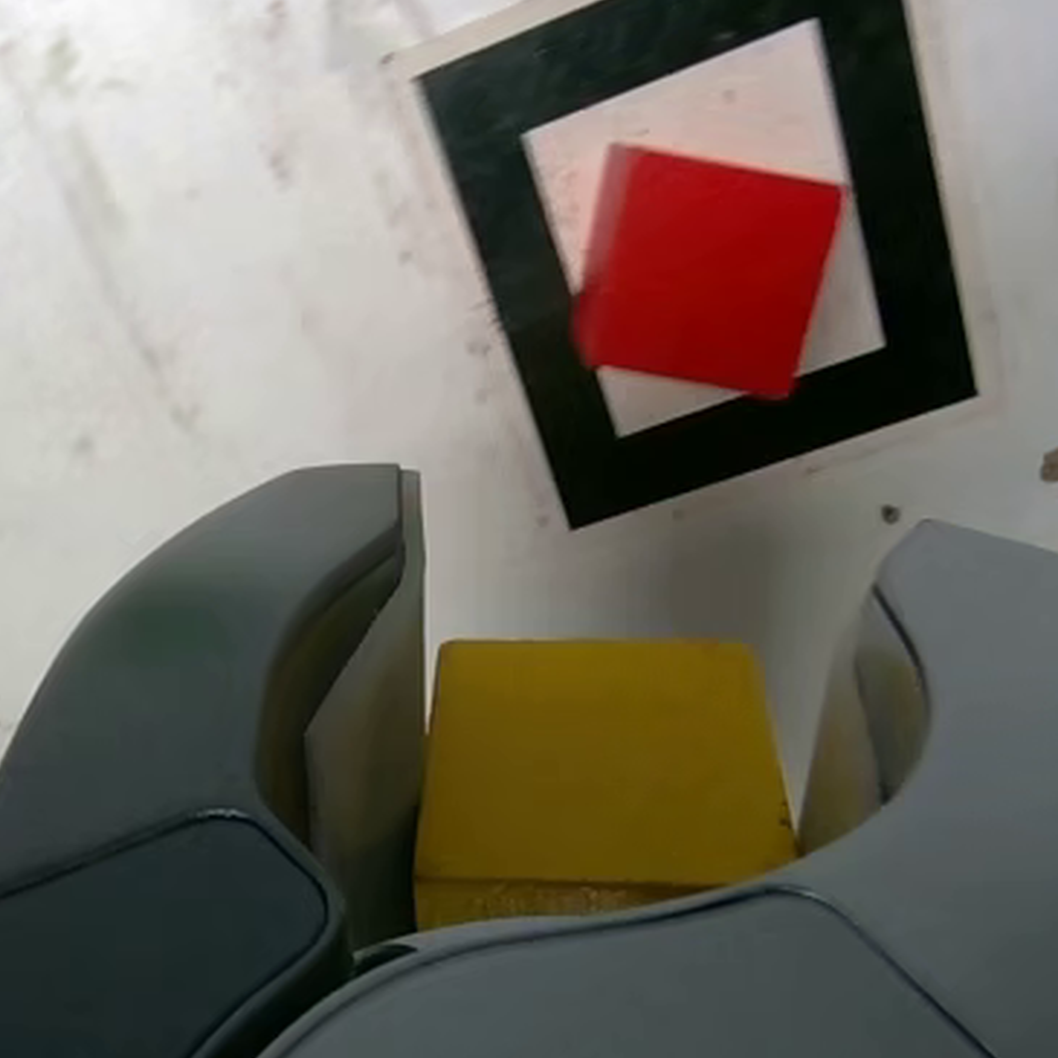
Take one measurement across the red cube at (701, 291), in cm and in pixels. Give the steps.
True span ≈ 3.9 cm
Edges: (685, 378), (725, 167)
Span in pixels = √((725 - 685)² + (378 - 167)²) = 215 px
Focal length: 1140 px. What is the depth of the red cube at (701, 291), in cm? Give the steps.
Distance from the camera = focal length × true span / span in pixels = 1140 × 3.9 / 215 = 20.7 cm
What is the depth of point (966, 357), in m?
0.252
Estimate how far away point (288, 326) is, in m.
0.259
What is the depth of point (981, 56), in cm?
22.7
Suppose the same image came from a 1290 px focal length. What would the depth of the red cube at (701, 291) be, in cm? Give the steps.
Distance from the camera = focal length × true span / span in pixels = 1290 × 3.9 / 215 = 23.4 cm
